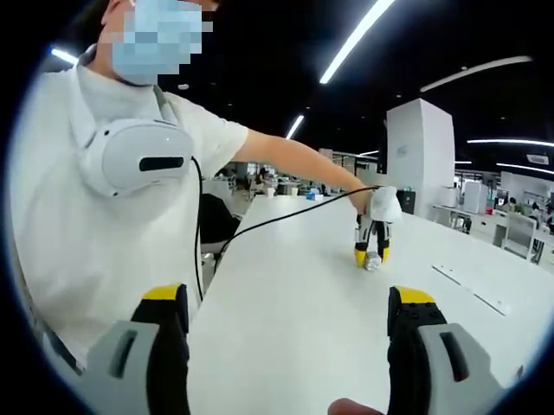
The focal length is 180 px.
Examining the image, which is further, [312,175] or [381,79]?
[381,79]

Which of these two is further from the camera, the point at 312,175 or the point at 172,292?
the point at 312,175

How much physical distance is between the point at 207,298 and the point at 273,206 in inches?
40.24

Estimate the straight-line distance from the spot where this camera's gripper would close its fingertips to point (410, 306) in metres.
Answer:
0.079

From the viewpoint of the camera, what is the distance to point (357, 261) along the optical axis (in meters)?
0.414

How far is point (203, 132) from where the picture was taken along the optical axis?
1.091 feet

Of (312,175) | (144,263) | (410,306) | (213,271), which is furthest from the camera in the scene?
(213,271)

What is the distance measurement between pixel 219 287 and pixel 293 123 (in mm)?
4806

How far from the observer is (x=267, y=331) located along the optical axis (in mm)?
218

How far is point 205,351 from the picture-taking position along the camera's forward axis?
0.162 m

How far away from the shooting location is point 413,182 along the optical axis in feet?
8.196

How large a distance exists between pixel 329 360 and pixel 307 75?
10.782 feet

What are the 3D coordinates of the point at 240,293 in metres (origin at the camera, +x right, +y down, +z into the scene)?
(-0.089, 0.159, 0.307)

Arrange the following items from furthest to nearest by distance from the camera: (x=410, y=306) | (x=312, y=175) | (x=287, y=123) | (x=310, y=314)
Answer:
(x=287, y=123) → (x=312, y=175) → (x=310, y=314) → (x=410, y=306)

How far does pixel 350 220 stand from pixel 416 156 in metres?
2.469

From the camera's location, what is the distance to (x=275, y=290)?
325mm

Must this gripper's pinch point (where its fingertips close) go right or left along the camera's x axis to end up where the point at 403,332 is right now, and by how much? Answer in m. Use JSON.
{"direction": "right", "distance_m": 0.042}

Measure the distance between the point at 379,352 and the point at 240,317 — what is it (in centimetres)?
21.4

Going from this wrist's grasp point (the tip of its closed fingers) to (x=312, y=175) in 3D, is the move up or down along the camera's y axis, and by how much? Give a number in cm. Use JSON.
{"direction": "up", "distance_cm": 13.8}

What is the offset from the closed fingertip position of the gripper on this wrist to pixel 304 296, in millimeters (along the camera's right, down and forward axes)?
(20, 108, 183)

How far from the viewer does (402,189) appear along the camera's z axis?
2523 mm

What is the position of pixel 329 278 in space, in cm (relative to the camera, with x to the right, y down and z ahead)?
(9.2, 15.5, 37.3)

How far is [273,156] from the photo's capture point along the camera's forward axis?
0.449m

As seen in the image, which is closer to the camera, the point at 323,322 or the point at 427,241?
the point at 323,322

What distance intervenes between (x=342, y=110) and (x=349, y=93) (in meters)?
0.728

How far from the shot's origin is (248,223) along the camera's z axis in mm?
794

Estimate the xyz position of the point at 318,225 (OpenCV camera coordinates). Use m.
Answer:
(0.140, 0.076, 0.823)
